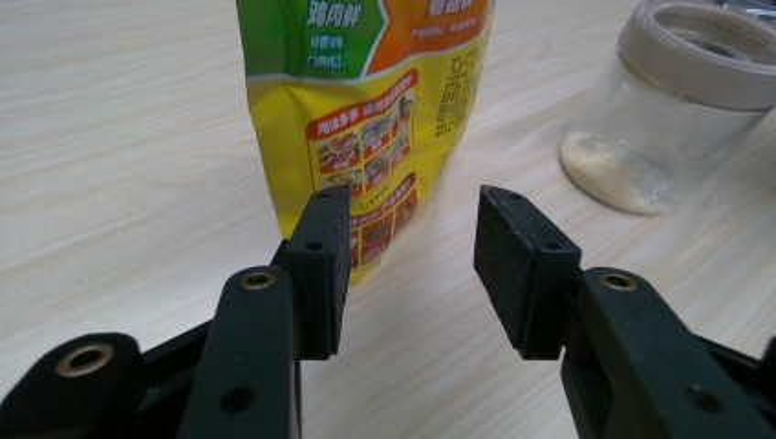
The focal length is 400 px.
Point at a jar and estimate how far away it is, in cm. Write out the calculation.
Location: (683, 96)
Edges: (606, 70), (736, 142)
Size in pixels = sqrt((736 - 606)^2 + (142 - 70)^2) = 149 px
Real size: about 7.2 cm
Depth = focal length * real size / size in pixels = 400 * 7.2 / 149 = 19.3 cm
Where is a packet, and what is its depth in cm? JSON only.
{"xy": [365, 66], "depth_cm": 11.7}
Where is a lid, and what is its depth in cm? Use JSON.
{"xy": [723, 63], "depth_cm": 16.9}
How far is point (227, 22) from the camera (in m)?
0.35
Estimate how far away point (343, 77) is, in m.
0.11
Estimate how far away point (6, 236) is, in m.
0.19
